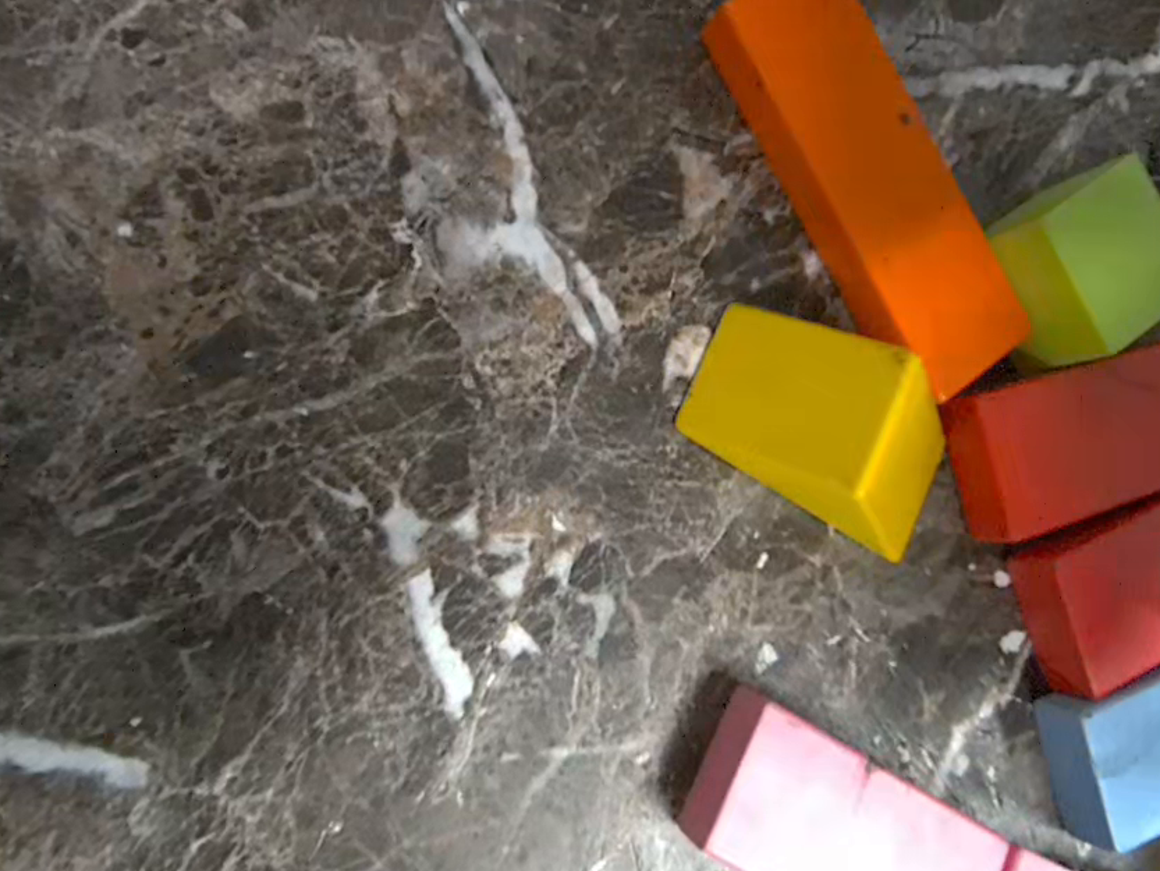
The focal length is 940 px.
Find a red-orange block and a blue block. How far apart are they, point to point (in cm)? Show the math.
Red-orange block: pixel (798, 52), depth ≈ 19.1 cm
Blue block: pixel (1150, 754), depth ≈ 19.4 cm
Gap in the image plane ≈ 15.4 cm
Depth gap = 19.4 - 19.1 = 0.3 cm
Straight-line distance = √(gap in the image plane² + depth gap²) = √(15.4² + 0.3²) = 15.4 cm
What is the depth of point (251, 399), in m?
0.170
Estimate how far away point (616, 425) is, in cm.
18.7
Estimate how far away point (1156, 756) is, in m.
0.195
